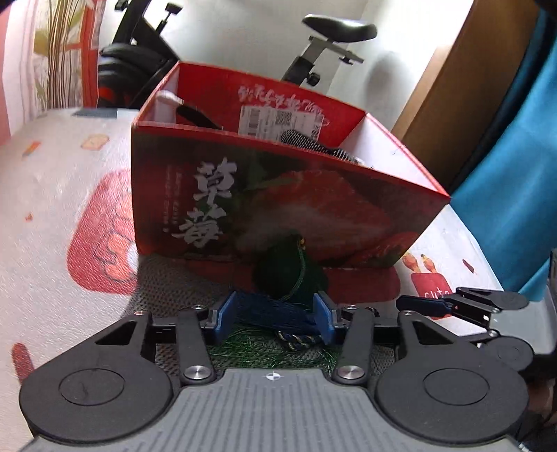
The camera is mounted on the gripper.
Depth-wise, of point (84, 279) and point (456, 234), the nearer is point (84, 279).
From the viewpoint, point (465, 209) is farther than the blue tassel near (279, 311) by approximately 0.357 m.
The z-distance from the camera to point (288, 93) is 0.342 m.
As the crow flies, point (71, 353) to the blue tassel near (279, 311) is 0.146 m.
